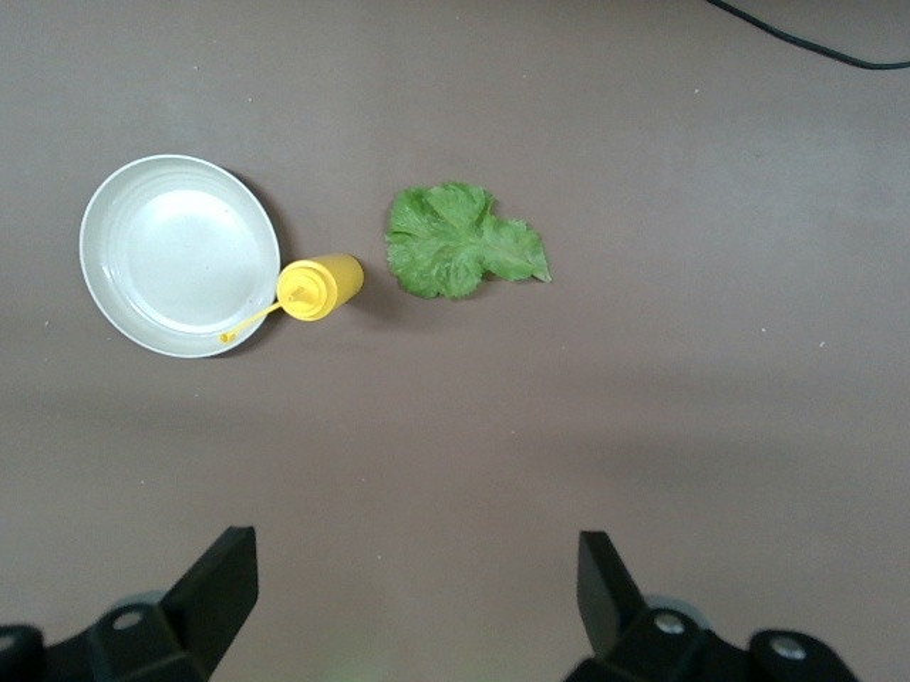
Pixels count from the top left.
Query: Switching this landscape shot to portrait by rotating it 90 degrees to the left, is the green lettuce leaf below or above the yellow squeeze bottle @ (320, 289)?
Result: above
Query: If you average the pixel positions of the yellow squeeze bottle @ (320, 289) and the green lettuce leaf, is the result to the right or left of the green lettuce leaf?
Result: left
